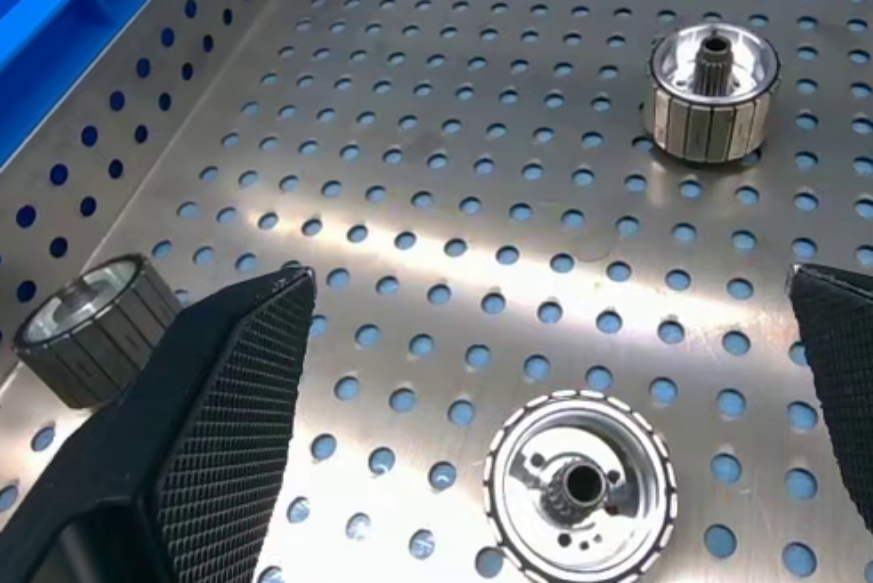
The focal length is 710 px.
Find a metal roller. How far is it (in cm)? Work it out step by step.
Location: (713, 70)
Edges: (652, 88), (769, 97)
Size in pixels = sqrt((769 - 652)^2 + (97 - 88)^2) = 117 px
Real size ≈ 3.4 cm
Depth = focal length * real size / size in pixels = 710 * 3.4 / 117 = 20.6 cm
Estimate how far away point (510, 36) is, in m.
0.284
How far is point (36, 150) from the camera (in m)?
0.212
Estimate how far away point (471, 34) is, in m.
0.289
